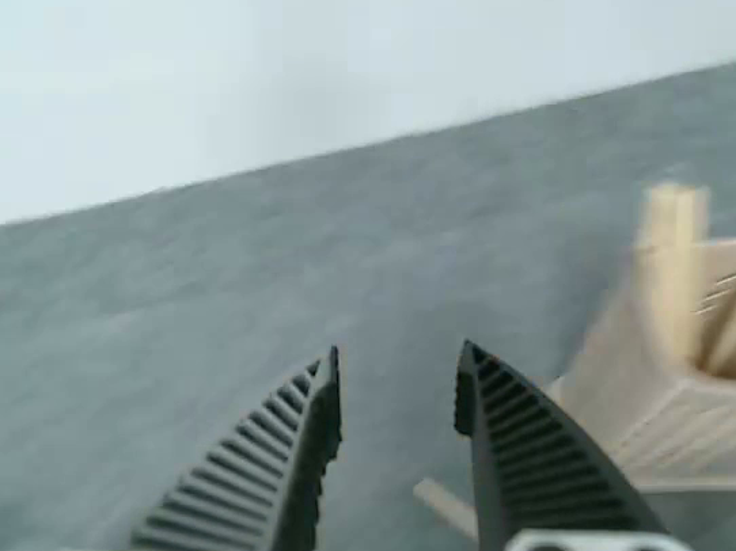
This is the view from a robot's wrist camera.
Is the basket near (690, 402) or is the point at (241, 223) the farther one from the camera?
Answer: The point at (241, 223).
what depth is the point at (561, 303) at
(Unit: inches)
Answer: 16.7 in.
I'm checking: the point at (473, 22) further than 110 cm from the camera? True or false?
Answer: False.
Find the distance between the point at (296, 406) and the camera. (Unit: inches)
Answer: 4.4 in.
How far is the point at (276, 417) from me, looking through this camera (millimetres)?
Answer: 106 mm.
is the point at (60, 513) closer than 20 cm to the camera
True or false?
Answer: False.
